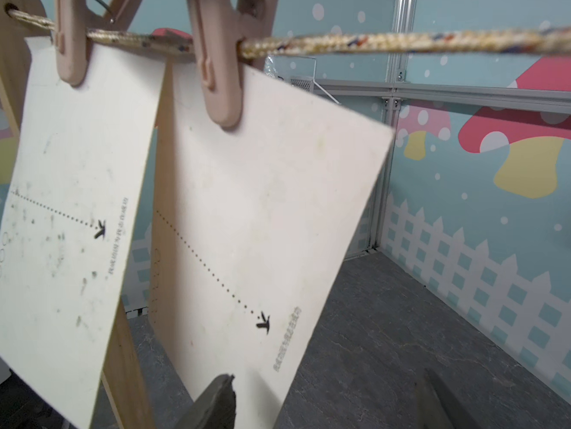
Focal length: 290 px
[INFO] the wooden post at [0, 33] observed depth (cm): 14.5
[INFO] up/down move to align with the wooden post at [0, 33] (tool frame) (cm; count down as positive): -10.6
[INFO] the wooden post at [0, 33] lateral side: left
